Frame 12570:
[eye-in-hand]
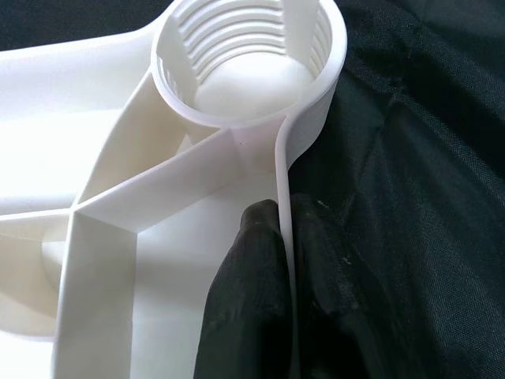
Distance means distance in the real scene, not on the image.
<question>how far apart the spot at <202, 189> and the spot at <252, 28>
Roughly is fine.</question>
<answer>7cm</answer>
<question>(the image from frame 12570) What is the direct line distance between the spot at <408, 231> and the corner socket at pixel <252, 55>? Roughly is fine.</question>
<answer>10cm</answer>
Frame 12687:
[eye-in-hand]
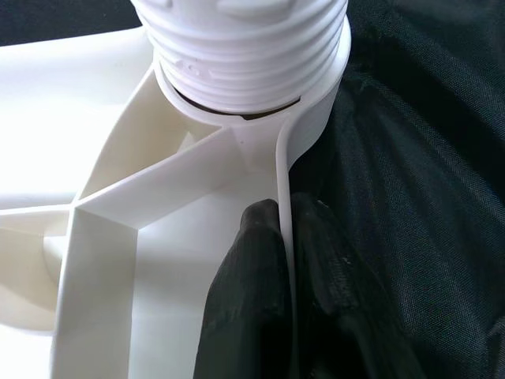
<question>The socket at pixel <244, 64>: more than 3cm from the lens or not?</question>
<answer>yes</answer>
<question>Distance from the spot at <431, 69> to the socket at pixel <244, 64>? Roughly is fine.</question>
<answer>9cm</answer>
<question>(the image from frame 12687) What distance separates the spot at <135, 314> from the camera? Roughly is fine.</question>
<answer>13cm</answer>
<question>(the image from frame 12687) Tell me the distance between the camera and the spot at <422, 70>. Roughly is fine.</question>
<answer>12cm</answer>
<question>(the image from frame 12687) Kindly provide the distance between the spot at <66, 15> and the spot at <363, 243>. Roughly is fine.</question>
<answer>17cm</answer>
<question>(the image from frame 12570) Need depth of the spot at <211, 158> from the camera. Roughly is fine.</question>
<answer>10cm</answer>
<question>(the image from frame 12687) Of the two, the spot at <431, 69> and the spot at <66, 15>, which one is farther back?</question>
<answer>the spot at <66, 15></answer>
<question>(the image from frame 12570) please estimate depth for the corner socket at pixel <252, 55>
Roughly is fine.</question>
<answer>14cm</answer>
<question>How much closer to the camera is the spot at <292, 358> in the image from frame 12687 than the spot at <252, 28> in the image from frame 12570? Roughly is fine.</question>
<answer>6cm</answer>
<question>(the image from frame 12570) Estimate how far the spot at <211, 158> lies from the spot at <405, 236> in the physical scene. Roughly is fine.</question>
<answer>7cm</answer>
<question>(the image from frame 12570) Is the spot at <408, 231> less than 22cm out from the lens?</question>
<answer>yes</answer>
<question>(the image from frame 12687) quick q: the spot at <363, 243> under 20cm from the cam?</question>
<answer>yes</answer>
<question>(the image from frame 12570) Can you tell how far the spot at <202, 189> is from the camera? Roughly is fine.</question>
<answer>12cm</answer>
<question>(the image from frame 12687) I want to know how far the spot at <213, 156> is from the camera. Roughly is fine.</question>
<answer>11cm</answer>
